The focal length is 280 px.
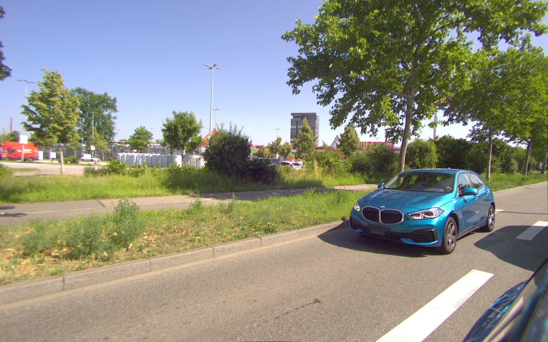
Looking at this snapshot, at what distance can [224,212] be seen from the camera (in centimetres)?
769

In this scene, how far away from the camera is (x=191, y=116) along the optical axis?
36.0 meters

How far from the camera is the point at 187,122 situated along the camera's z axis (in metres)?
35.4

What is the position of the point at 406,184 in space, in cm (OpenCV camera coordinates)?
(344, 41, 717)

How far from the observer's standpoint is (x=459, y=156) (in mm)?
35177

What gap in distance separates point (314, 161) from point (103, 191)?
1400cm

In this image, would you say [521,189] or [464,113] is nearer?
[521,189]

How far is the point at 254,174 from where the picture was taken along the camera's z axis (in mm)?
17135

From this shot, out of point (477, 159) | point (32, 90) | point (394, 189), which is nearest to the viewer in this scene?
point (394, 189)

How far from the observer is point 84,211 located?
814cm

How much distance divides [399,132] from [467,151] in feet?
83.1

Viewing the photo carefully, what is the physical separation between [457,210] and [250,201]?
262 inches

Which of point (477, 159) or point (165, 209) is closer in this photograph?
point (165, 209)

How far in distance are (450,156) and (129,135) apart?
181ft

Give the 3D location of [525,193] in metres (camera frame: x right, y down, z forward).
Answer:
(14.62, 1.40, 16.24)

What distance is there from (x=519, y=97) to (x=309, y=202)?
2287cm

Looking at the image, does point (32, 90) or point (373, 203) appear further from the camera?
point (32, 90)

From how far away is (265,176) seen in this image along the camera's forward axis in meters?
17.0

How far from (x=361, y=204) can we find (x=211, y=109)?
31.9m

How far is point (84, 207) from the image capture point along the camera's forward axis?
8771 millimetres

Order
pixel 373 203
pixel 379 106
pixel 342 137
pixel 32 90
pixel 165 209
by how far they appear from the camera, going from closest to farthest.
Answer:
pixel 373 203, pixel 165 209, pixel 379 106, pixel 32 90, pixel 342 137

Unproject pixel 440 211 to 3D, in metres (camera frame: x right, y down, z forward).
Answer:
(2.88, 0.72, 4.79)

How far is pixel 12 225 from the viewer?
239 inches
